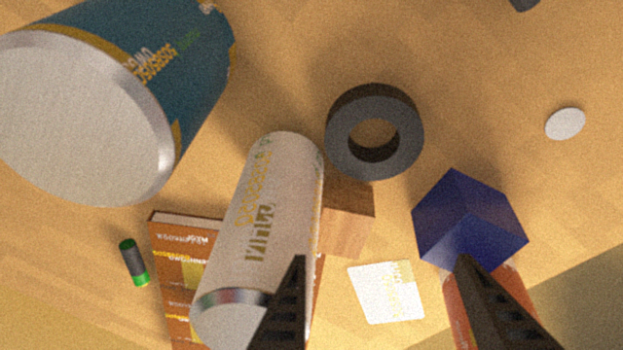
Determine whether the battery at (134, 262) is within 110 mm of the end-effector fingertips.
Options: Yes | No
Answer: No
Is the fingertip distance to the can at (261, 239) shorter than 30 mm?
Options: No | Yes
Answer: No
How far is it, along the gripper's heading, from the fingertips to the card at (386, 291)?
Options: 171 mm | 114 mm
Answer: 114 mm
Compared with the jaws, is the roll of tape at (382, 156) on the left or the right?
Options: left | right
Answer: right
